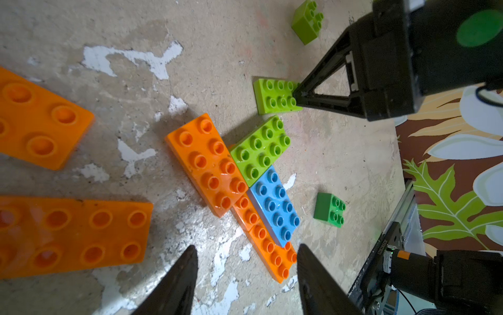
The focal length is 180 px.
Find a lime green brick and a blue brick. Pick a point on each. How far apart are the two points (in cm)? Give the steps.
Lime green brick: pixel (255, 152), depth ≈ 15.1 cm
Blue brick: pixel (269, 199), depth ≈ 15.3 cm
Offset in the image plane ≈ 4.0 cm
Depth offset = 15.3 - 15.1 = 0.2 cm
Total distance = sqrt(offset in the image plane^2 + depth offset^2) = sqrt(4.0^2 + 0.2^2) = 4.0 cm
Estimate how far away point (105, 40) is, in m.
0.108
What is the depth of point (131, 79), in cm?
11.5
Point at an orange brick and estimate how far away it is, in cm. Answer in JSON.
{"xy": [58, 235], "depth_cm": 8.3}
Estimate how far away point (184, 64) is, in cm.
13.7
